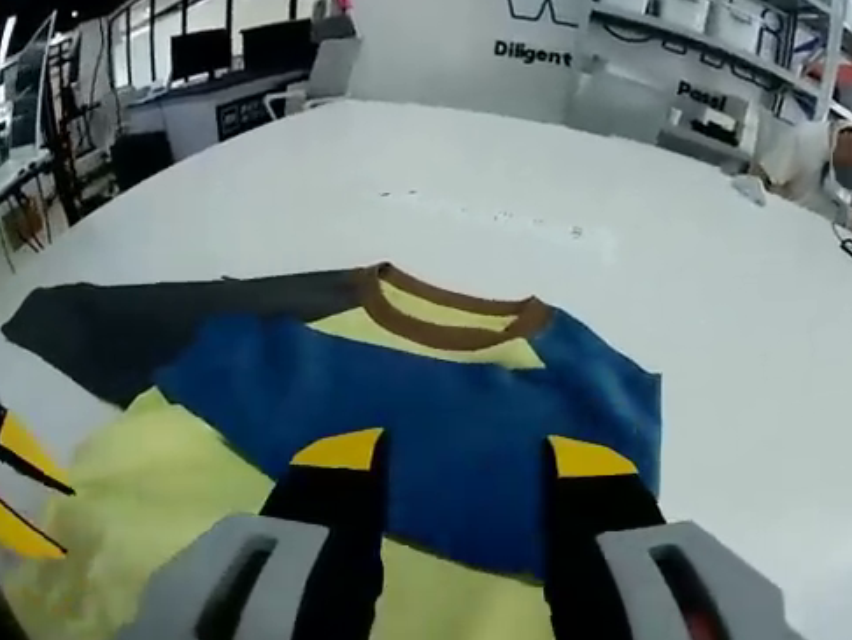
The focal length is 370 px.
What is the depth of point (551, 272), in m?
0.33
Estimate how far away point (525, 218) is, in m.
0.41
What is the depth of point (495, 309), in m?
0.28
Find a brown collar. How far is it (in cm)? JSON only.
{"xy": [532, 312], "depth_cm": 27.0}
